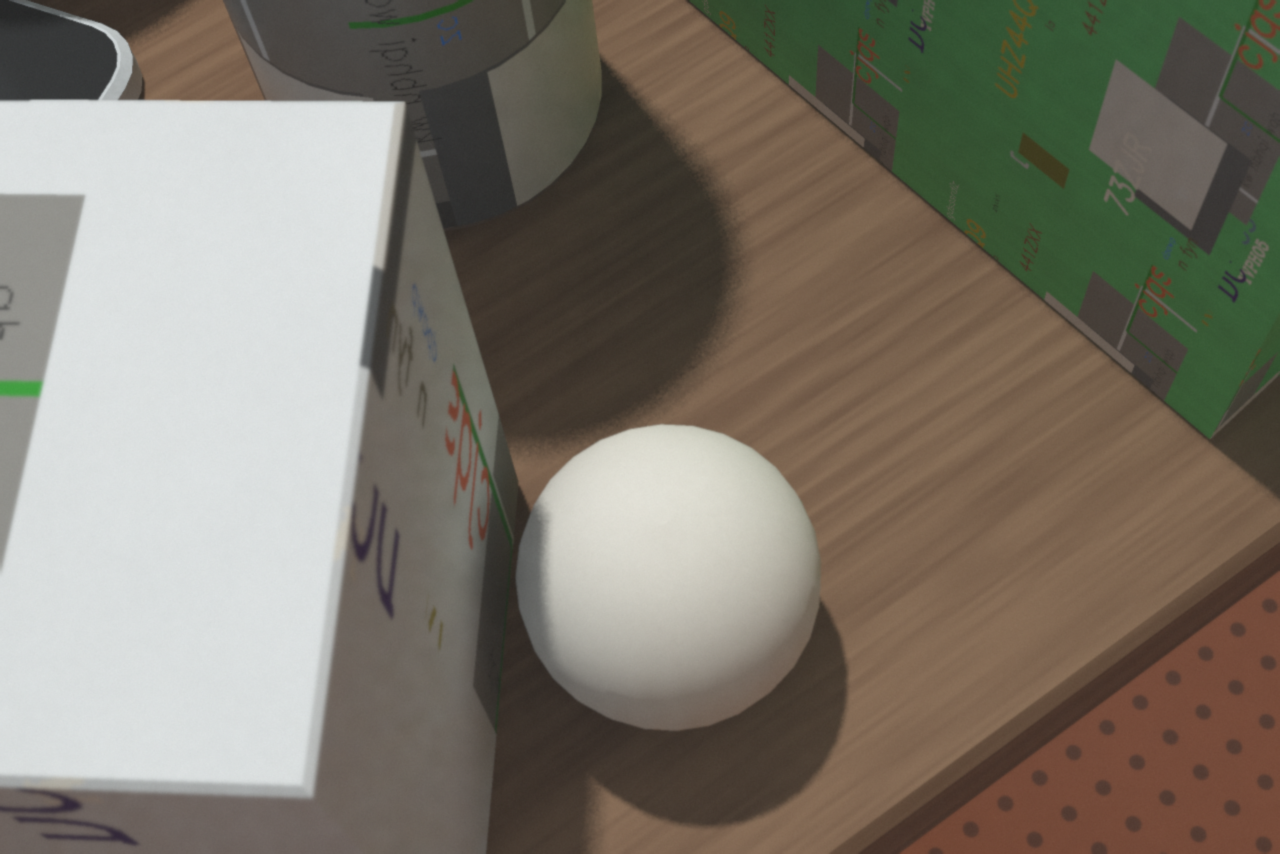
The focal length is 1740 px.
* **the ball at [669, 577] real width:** 0.038 meters
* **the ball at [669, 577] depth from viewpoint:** 0.208 meters
